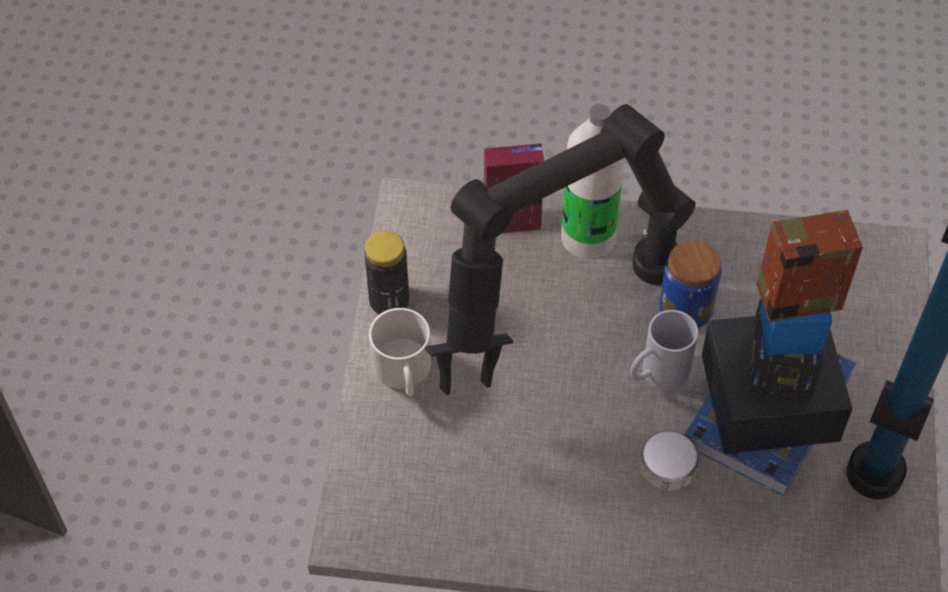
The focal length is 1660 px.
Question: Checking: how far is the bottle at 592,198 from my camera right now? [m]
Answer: Depth: 2.51 meters.

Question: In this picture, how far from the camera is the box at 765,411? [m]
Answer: Around 2.34 meters.

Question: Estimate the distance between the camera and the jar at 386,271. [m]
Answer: The jar at 386,271 sits about 2.48 meters away.

